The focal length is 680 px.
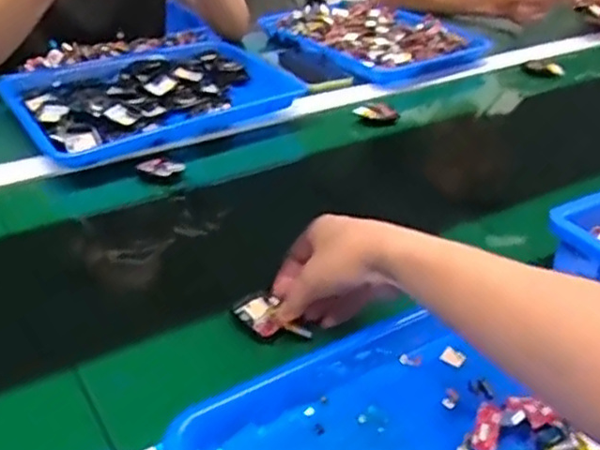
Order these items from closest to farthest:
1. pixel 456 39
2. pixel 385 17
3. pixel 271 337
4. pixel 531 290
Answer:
pixel 531 290, pixel 271 337, pixel 456 39, pixel 385 17

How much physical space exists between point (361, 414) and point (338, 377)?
0.111ft

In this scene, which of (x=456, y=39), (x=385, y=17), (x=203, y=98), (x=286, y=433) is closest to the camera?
(x=286, y=433)

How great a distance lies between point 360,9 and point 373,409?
85.1 cm

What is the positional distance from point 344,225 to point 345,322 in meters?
0.081

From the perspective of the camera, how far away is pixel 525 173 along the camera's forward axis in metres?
1.205

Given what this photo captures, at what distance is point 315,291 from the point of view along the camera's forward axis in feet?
1.636

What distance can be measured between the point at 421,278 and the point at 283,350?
0.136 metres

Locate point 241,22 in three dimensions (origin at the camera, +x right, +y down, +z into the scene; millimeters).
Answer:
(-90, -311, 1047)

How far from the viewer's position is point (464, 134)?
124.3cm

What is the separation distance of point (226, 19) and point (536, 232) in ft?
1.941

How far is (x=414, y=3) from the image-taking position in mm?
1217

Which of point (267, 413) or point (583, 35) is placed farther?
point (583, 35)

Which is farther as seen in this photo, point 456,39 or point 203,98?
point 456,39

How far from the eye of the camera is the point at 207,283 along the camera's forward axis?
1.358 metres

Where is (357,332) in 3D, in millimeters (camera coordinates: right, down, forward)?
(44, 83, 528)

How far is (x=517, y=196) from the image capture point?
4.103ft

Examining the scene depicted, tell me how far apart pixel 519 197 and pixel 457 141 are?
0.501 feet

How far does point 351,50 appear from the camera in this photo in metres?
1.006

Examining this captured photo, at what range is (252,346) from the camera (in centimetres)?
51.8

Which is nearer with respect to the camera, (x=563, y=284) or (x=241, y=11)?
(x=563, y=284)

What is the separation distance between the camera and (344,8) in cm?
116.7

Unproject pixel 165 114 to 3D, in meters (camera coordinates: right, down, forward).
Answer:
(-0.161, -0.132, 0.816)
